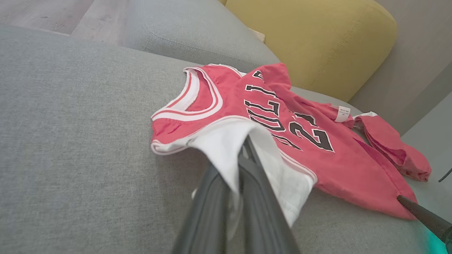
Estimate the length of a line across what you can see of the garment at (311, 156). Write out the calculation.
True size ≈ 36.0 cm
Endpoints: (183, 89), (400, 204)
Size in pixels = sqrt((400 - 183)^2 + (204 - 89)^2) = 246 px
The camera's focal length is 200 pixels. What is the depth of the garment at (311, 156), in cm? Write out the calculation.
Distance = focal length * true size / size in pixels = 200 * 36.0 / 246 = 29.3 cm
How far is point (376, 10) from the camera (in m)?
0.65
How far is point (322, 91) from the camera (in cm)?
79.8
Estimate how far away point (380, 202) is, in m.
0.26
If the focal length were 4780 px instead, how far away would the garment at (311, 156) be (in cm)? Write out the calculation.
Distance = focal length * true size / size in pixels = 4780 * 36.0 / 246 = 699.5 cm
